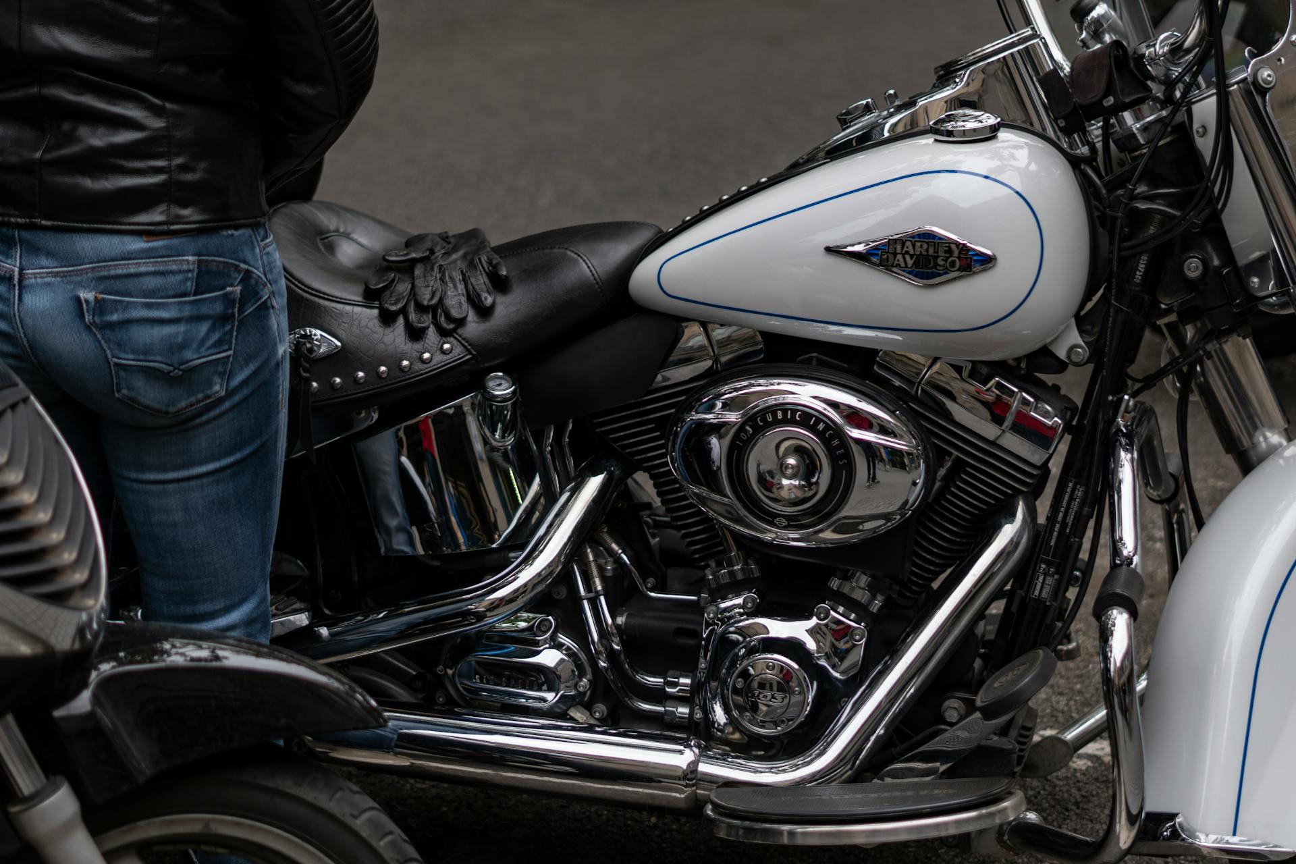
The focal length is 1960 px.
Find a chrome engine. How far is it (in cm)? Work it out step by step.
Location: (790, 504)
Edge pixels: (468, 706), (1033, 380)
Size in the image = sqrt((1033 - 468)**2 + (706 - 380)**2) = 652 px
True size ~ 79.8 cm
Distance = focal length * true size / size in the image = 1960 * 79.8 / 652 = 239.9 cm
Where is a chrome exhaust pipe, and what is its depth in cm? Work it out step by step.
Location: (686, 755)
Edge pixels: (318, 755), (1022, 559)
Size in the image = sqrt((1022 - 318)**2 + (755 - 559)**2) = 731 px
True size ~ 88.2 cm
Distance = focal length * true size / size in the image = 1960 * 88.2 / 731 = 236.5 cm
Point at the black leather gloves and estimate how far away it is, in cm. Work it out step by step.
Location: (438, 279)
Edge pixels: (373, 293), (503, 262)
Size in the image = sqrt((503 - 373)**2 + (293 - 262)**2) = 134 px
True size ~ 16.4 cm
Distance = focal length * true size / size in the image = 1960 * 16.4 / 134 = 239.9 cm
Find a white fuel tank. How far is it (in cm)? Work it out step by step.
Location: (894, 249)
Edge pixels: (634, 272), (1089, 233)
Size in the image = sqrt((1089 - 634)**2 + (272 - 233)**2) = 457 px
True size ~ 52.8 cm
Distance = focal length * true size / size in the image = 1960 * 52.8 / 457 = 226.5 cm
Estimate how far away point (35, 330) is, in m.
2.00
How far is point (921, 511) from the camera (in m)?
2.41
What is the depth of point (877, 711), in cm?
234.1
